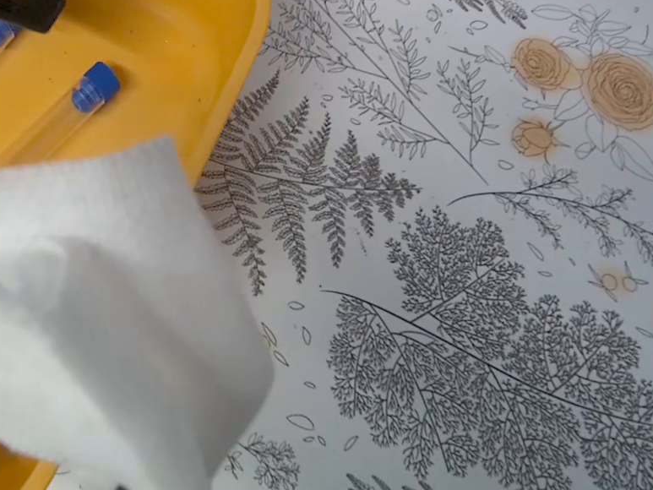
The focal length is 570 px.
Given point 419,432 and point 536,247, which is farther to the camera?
point 536,247

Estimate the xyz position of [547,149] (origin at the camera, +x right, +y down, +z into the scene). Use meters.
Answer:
(0.098, -0.044, 0.314)

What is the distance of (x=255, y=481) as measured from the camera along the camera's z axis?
23.4 cm

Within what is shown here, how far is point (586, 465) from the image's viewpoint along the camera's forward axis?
0.925ft

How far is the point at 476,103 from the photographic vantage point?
308 mm

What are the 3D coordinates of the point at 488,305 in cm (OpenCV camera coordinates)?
(6.4, 2.3, 28.5)

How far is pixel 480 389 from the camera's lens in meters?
0.274

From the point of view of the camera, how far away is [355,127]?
284 mm

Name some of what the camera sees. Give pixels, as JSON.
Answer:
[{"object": "white cloth", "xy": [53, 312]}]

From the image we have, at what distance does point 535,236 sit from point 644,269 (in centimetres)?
4.9

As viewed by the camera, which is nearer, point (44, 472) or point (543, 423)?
point (44, 472)

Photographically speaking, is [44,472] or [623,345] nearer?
[44,472]

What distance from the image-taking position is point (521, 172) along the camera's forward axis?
1.006 ft

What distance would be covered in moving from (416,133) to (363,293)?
0.259 feet

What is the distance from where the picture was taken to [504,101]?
0.313m

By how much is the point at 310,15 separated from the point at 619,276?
0.177 m

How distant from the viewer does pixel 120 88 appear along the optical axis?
0.810ft

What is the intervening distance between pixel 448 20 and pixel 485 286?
4.97 inches
